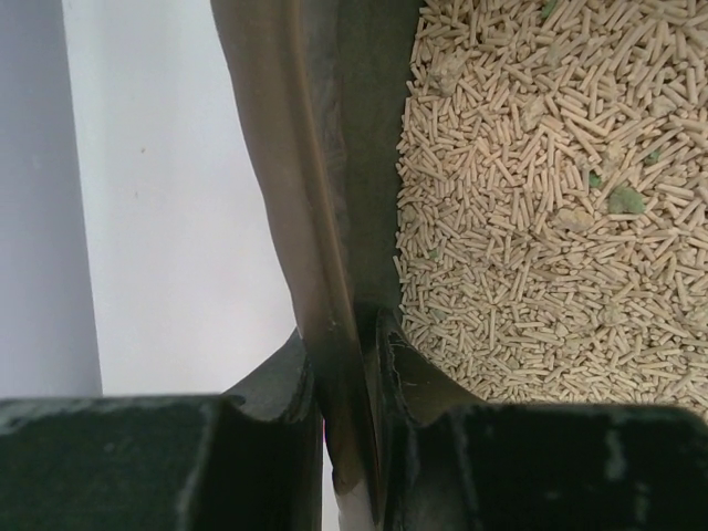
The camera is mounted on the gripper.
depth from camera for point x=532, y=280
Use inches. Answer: 5.0
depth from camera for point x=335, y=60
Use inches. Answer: 4.9
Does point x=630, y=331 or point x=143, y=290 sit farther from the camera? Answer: point x=143, y=290
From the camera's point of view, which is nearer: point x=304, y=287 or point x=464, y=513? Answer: point x=464, y=513
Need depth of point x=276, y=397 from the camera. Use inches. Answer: 3.0
